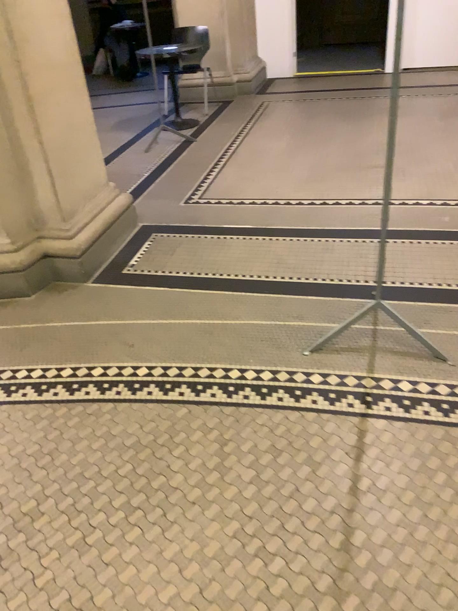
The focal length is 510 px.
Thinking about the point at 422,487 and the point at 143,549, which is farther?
the point at 422,487

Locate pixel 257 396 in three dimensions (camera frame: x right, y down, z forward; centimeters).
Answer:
(11, 35, 183)

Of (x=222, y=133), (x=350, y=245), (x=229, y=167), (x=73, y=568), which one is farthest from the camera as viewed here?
(x=222, y=133)

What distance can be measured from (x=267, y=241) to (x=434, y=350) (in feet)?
4.04

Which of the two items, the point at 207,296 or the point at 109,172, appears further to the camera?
the point at 109,172

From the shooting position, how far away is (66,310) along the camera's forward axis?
244 cm

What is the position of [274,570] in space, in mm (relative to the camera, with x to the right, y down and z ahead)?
(118, 691, 1289)

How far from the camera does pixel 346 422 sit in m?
1.69

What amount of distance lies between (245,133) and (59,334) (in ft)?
10.5

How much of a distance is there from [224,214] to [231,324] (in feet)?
3.98

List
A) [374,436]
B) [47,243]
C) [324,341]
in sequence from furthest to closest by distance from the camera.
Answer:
[47,243] > [324,341] > [374,436]

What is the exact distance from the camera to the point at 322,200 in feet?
10.7

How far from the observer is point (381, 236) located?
279 centimetres

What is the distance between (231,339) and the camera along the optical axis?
2.12 m

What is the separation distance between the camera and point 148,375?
198cm

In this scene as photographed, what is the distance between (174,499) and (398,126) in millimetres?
4123

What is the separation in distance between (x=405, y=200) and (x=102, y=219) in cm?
184

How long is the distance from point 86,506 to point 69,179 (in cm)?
168

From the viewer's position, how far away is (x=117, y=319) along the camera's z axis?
233 centimetres

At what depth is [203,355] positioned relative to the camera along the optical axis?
2.05m

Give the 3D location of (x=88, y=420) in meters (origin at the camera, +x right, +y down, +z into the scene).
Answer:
(-0.50, 0.43, 1.81)

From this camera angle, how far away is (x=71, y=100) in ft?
8.34
